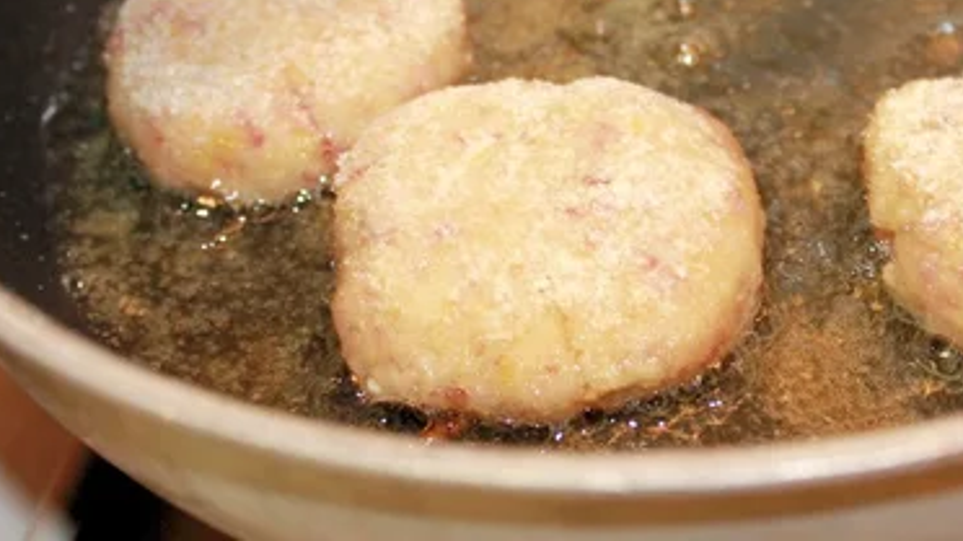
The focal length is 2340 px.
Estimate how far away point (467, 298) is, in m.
0.387
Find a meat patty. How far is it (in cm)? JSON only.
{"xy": [544, 249], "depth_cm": 39.2}
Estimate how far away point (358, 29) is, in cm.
43.8
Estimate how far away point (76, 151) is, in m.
0.443
